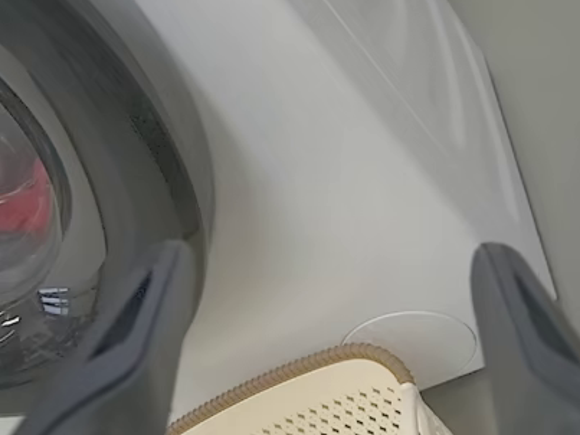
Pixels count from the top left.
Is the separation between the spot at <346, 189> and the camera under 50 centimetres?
yes
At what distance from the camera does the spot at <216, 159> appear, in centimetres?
41.6 centimetres
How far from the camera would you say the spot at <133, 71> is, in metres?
0.330 metres
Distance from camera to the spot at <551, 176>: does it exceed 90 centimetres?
no
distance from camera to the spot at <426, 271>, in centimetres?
48.2 centimetres
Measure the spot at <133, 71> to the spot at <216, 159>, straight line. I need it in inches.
3.8 inches
